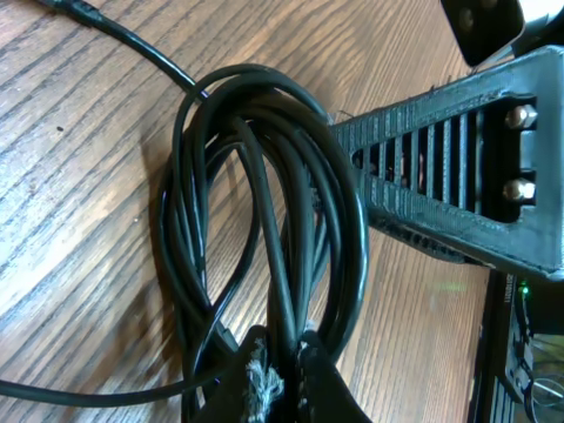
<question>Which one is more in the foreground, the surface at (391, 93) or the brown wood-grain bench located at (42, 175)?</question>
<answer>brown wood-grain bench located at (42, 175)</answer>
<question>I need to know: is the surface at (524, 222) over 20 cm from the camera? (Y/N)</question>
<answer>N</answer>
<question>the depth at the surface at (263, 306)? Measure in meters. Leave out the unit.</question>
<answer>0.196</answer>
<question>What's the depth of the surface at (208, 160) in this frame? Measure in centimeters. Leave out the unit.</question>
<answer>15.1</answer>
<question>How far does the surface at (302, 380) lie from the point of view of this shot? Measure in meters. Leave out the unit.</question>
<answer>0.067</answer>
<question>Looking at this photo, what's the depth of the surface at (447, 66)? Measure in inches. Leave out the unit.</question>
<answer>16.9</answer>
